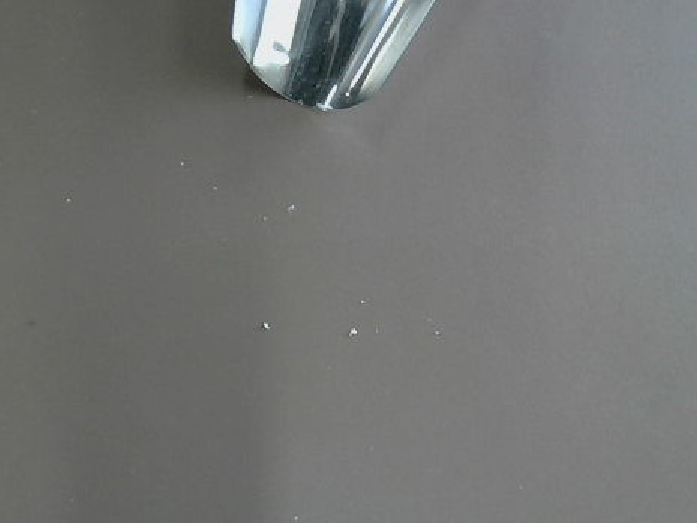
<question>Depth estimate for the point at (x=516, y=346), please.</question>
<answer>32 cm</answer>
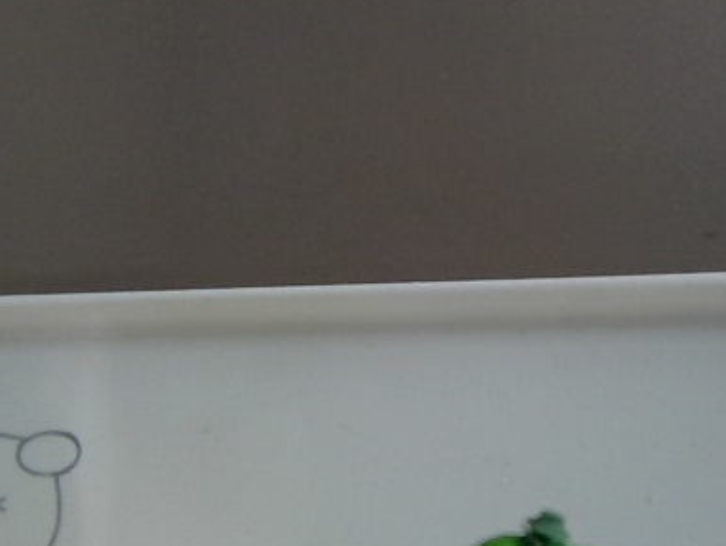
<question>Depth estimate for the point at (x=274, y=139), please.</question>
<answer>25 cm</answer>
